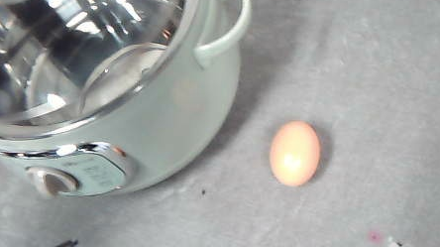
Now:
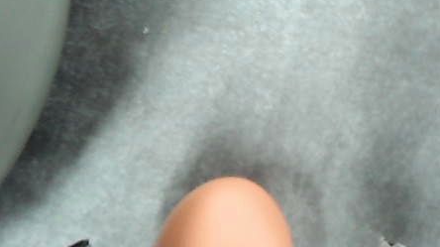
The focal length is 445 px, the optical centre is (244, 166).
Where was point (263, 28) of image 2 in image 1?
[305, 81]
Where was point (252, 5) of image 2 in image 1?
[301, 74]
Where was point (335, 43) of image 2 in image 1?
[333, 83]
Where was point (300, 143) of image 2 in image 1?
[321, 118]
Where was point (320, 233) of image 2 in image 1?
[331, 148]
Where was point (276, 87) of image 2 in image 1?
[311, 100]
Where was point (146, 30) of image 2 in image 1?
[261, 85]
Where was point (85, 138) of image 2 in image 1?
[239, 123]
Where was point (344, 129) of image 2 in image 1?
[338, 112]
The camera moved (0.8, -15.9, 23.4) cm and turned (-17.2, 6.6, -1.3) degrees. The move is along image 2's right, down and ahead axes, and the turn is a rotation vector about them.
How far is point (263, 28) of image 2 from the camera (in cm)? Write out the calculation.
Same point in image 1: (305, 81)
Lens distortion: small
With the camera's turn undone = (305, 81) rotated by (17.2, -6.6, 1.3) degrees = (261, -68)
Shift in y = -68 - 28 = -96 px
Pixels from centre = -68 - 166 = -234 px
Depth = (focal length * move down - pixels from centre * move ahead) / shift = (445 * (-15.9) - (-234) * 23.4) / (-96) = (-7075.5 - (-5475.6)) / (-96) = -1599.9 / (-96) = 16.7 cm
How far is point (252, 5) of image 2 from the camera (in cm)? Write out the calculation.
Same point in image 1: (301, 74)
Lens distortion: small
With the camera's turn undone = (301, 74) rotated by (17.2, -6.6, 1.3) degrees = (257, -77)
Shift in y = -77 - 5 = -82 px
Pixels from centre = -77 - 166 = -243 px
Depth = (focal length * move down - pixels from centre * move ahead) / shift = (445 * (-15.9) - (-243) * 23.4) / (-82) = (-7075.5 - (-5686.2)) / (-82) = -1389.3 / (-82) = 16.9 cm
